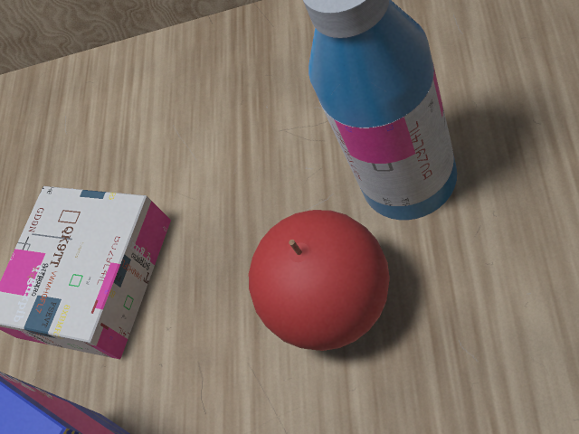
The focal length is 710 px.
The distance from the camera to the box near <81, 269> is 14 inches.
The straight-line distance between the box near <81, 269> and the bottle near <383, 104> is 7 inches.
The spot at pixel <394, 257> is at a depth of 14 inches.
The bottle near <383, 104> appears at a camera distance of 11 inches.
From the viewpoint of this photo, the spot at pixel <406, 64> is 11 inches away.
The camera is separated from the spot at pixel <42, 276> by 15 inches.
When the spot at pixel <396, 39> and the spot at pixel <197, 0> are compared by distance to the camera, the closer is the spot at pixel <396, 39>.
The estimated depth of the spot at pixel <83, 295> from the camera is 14 inches.
